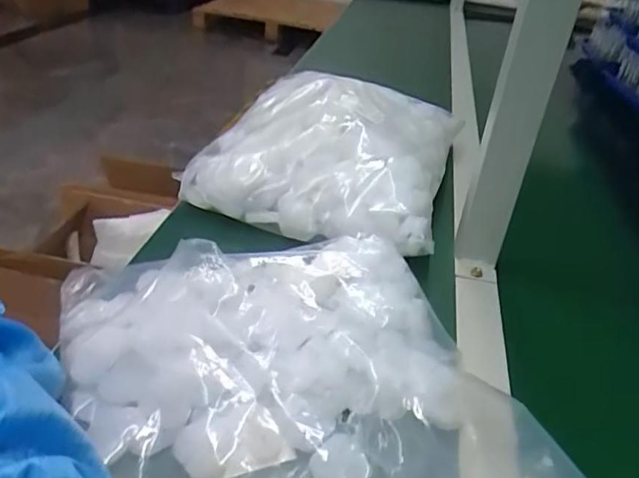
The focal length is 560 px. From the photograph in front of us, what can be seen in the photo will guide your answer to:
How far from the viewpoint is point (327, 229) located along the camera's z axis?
536 mm

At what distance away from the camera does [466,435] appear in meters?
0.363

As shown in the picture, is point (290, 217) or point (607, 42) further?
point (607, 42)

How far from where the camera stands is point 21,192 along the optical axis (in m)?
1.626

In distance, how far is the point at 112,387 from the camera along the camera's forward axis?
371mm

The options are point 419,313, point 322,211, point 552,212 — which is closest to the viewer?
point 419,313

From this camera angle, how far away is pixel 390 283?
44.7cm

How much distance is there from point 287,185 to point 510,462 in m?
0.316

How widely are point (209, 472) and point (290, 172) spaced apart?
32.3 centimetres

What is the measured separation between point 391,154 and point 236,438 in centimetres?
33.9

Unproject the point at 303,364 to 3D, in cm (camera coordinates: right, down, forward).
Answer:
(-1.1, 8.9, 39.5)

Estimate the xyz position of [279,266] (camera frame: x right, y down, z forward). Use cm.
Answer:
(-3.1, 2.1, 44.0)

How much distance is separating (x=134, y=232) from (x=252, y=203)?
1.121ft

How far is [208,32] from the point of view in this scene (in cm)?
268.0

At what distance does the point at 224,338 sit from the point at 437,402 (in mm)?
150

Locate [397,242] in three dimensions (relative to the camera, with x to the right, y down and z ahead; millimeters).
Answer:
(73, 3, 522)

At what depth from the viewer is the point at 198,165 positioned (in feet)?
1.874

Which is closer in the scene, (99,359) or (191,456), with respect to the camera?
(191,456)

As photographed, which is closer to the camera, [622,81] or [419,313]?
[419,313]

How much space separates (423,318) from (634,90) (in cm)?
97.0

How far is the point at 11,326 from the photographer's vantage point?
33.0cm

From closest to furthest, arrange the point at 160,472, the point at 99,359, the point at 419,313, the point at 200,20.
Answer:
the point at 160,472, the point at 99,359, the point at 419,313, the point at 200,20

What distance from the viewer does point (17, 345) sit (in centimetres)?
33.1
